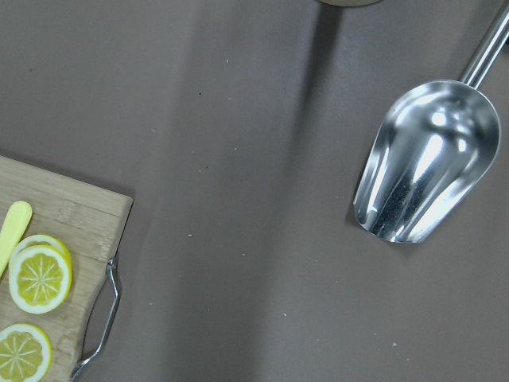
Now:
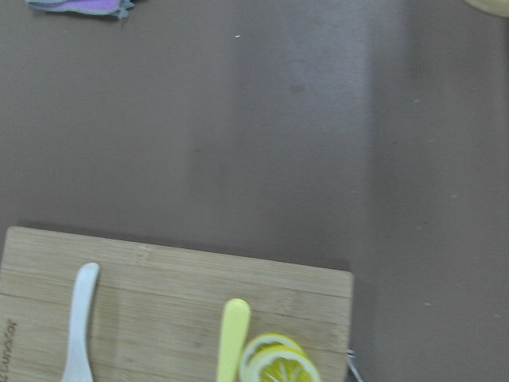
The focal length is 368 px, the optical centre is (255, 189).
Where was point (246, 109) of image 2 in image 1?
[80, 39]
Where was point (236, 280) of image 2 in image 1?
[28, 186]
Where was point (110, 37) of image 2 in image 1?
out of view
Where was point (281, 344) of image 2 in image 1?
[48, 244]
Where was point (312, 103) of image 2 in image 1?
[139, 44]
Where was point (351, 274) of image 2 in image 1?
[127, 197]
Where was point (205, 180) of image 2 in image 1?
[30, 96]
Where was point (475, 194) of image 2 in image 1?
[254, 150]
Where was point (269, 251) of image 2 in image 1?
[70, 169]
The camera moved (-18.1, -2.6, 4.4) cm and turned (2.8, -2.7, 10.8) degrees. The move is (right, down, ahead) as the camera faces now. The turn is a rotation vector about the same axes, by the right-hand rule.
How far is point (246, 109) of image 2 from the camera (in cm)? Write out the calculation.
Match in image 1: (80, 39)
Lens distortion: small
With the camera's turn undone = (80, 39) rotated by (-2.8, 2.7, -10.8) degrees = (81, 95)
Disparity in x = 81 - 246 = -165 px
Pixels from centre = 81 - 255 = -174 px
Depth = (focal length × move right - pixels from centre × move ahead) / disparity = (368 × (-18.1) - (-174) × 4.4) / (-165) = (-6660.8 - (-765.6)) / (-165) = -5895.2 / (-165) = 35.7 cm
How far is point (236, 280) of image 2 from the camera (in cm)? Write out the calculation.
Match in image 1: (28, 186)
Lens distortion: small
With the camera's turn undone = (28, 186) rotated by (-2.8, 2.7, -10.8) degrees = (55, 244)
Disparity in x = 55 - 236 = -181 px
Pixels from centre = 55 - 255 = -200 px
Depth = (focal length × move right - pixels from centre × move ahead) / disparity = (368 × (-18.1) - (-200) × 4.4) / (-181) = (-6660.8 - (-880)) / (-181) = -5780.8 / (-181) = 31.9 cm
